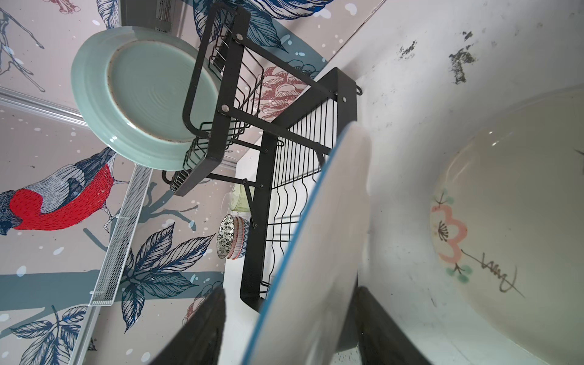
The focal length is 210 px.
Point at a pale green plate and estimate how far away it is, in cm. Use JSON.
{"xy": [132, 66], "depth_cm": 25.9}
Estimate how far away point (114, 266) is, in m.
0.626
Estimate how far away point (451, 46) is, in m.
0.272
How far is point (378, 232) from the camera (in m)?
0.302
